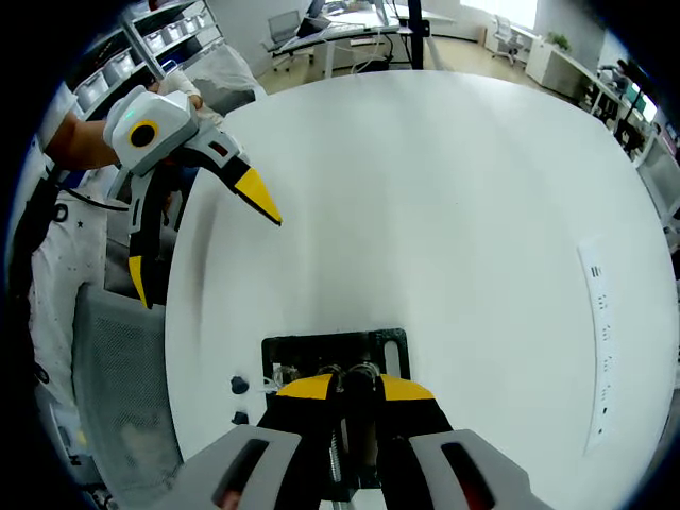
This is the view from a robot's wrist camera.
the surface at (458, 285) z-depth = 20 centimeters
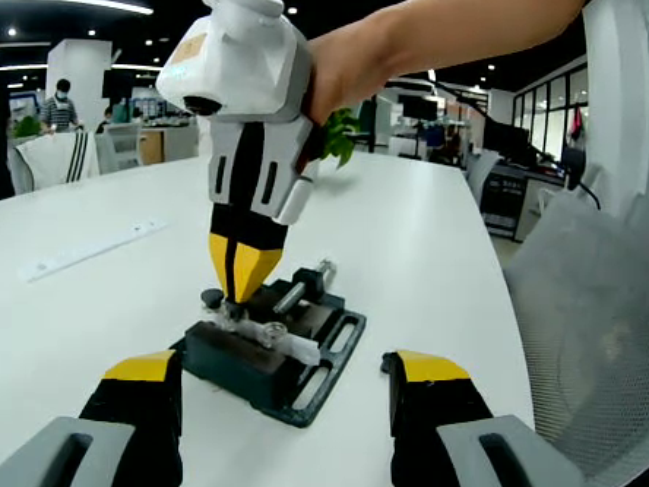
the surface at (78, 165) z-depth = 82 centimeters
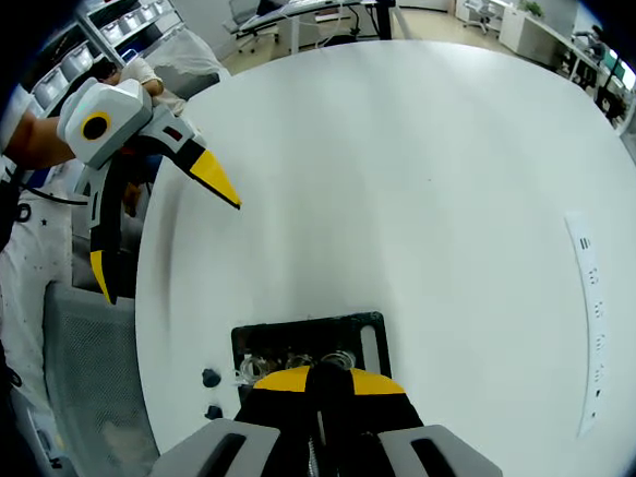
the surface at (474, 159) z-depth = 21 centimeters
